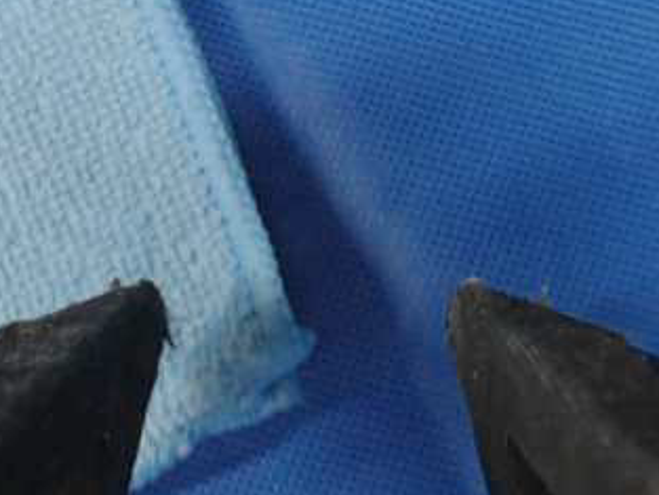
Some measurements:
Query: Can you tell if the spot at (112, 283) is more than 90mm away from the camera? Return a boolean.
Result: true
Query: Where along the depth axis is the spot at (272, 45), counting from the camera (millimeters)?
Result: roughly 193mm
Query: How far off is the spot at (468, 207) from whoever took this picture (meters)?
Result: roughly 0.189m
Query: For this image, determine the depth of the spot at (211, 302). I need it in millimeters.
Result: roughly 181mm
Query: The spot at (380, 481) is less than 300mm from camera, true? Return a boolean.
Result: true
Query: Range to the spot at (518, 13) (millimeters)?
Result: roughly 195mm
